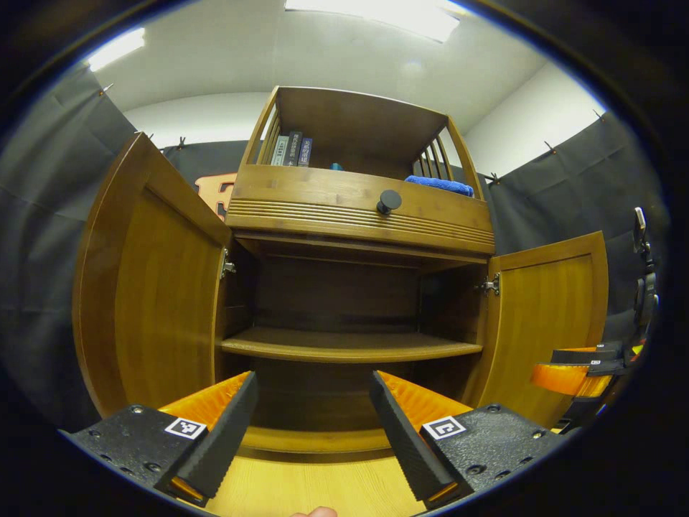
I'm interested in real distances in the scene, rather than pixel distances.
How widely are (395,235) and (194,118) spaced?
2151mm

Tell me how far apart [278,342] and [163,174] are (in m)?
0.404

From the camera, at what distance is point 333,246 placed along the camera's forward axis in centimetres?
40.0

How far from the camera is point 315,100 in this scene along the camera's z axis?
0.588 metres

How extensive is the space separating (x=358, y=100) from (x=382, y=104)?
0.082m

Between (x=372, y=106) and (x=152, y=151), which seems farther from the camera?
(x=372, y=106)

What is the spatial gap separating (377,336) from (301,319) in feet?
0.763

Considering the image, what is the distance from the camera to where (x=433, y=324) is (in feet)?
2.125

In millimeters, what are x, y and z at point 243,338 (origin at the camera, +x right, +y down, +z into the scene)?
(-202, 187, 410)

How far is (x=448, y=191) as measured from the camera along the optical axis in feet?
1.492

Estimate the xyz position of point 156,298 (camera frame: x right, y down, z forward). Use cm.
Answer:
(-16.8, 4.1, 15.3)

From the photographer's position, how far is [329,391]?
0.642 meters

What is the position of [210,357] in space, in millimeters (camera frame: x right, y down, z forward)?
(-209, 182, 289)

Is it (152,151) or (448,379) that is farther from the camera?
(448,379)

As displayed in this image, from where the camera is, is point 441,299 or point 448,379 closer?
point 448,379

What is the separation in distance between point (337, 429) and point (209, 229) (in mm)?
600

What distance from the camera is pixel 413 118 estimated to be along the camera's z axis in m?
0.641

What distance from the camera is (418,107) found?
23.04 inches

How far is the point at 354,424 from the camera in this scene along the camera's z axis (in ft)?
1.533

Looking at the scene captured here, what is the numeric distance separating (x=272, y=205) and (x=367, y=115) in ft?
1.874

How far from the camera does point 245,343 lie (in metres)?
0.367

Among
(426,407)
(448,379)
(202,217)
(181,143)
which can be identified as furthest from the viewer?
(181,143)

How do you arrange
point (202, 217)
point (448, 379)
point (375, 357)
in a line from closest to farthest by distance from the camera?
point (202, 217) → point (375, 357) → point (448, 379)
